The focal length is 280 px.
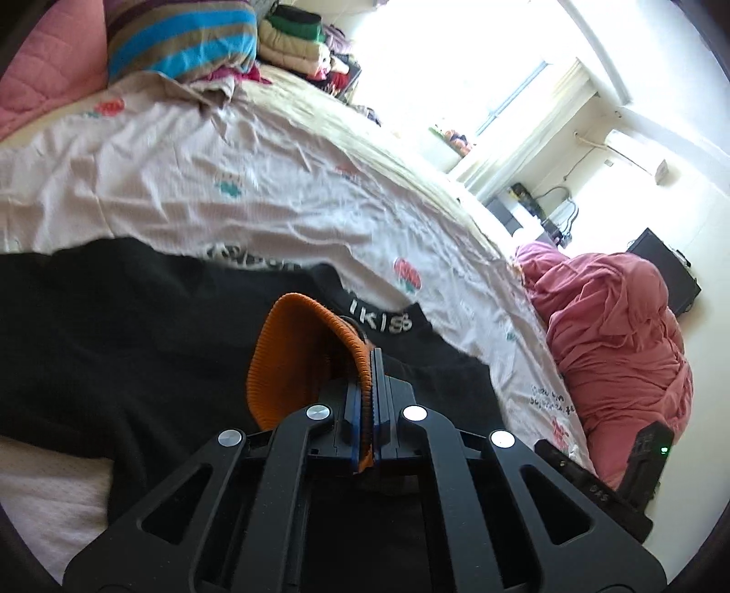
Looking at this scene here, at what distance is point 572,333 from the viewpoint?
641 millimetres

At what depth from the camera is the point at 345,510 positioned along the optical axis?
0.454 ft

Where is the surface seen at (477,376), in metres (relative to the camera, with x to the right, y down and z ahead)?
(0.149, 0.112, 0.340)

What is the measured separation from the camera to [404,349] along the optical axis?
0.304m

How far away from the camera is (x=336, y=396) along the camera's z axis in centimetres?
9.1

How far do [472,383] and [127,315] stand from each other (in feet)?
1.194

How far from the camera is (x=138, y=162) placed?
0.212 metres

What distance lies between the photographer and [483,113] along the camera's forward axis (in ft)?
8.506

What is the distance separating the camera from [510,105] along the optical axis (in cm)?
243.7

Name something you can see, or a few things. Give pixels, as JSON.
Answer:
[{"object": "window", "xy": [502, 101]}]

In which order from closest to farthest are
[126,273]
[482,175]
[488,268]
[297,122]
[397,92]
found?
[126,273] → [297,122] → [488,268] → [397,92] → [482,175]

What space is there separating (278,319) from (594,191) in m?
3.364

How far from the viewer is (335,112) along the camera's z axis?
3.378 ft

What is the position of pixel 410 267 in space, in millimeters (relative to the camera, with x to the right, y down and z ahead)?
(76, -40, 463)

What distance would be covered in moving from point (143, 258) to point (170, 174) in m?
0.149

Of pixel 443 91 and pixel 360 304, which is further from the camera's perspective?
pixel 443 91

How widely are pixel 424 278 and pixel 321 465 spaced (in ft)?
1.392

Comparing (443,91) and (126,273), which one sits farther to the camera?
(443,91)
